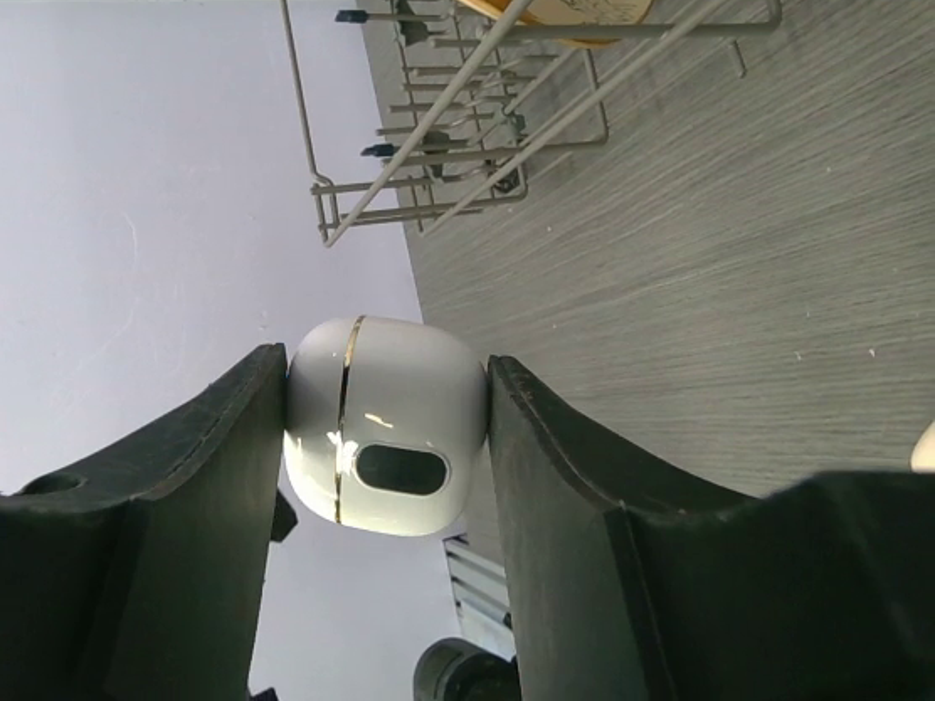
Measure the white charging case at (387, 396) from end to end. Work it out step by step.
Physical size ≈ 4.7 cm
Opposite edges: (369, 528), (398, 322)
Apparent size = √((398 − 369)² + (528 − 322)²) = 208 px
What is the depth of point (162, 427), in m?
0.098
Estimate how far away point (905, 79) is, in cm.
24.1
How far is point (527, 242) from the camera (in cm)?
51.0
